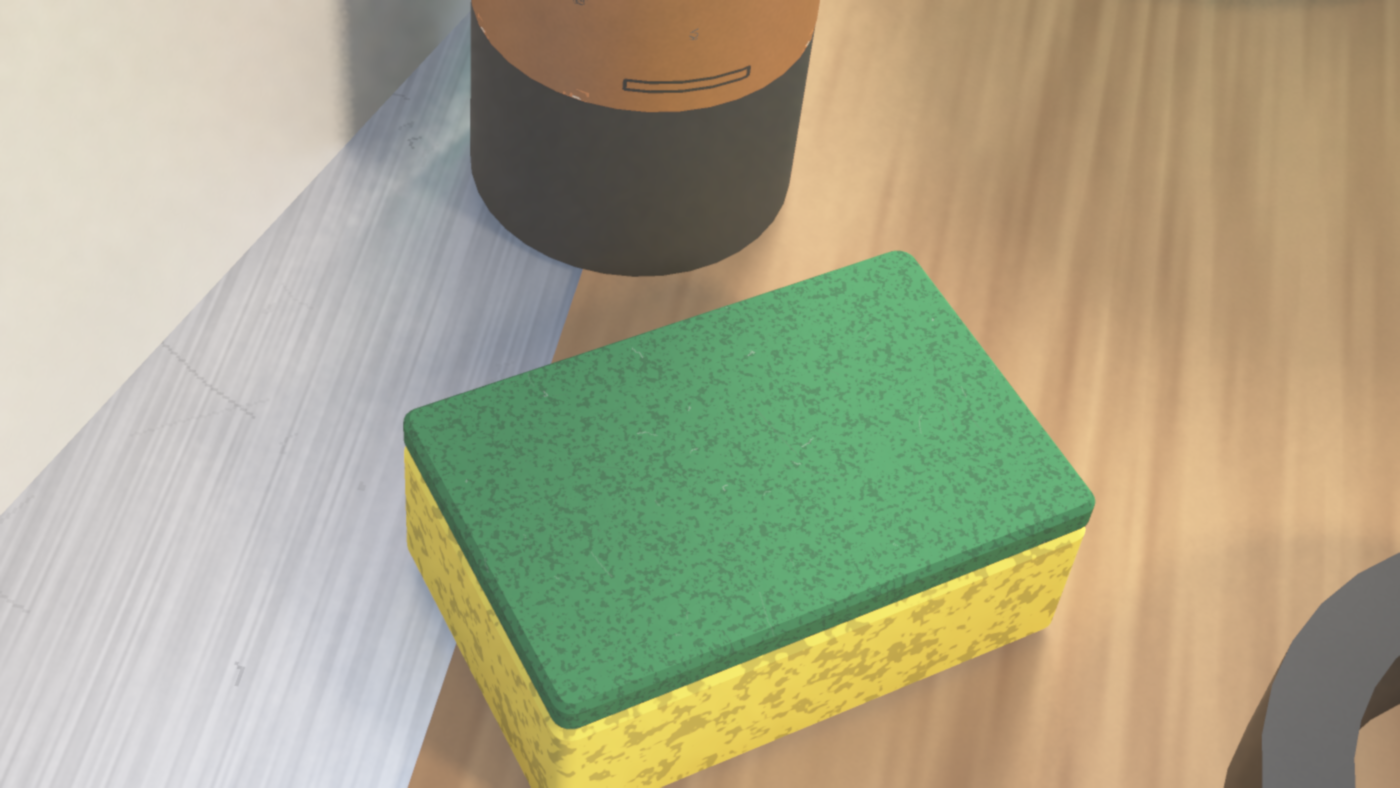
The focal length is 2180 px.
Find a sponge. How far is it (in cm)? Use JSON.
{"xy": [737, 525], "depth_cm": 31.3}
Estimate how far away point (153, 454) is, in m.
0.356
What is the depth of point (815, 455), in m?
0.322
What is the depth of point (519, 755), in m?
0.319
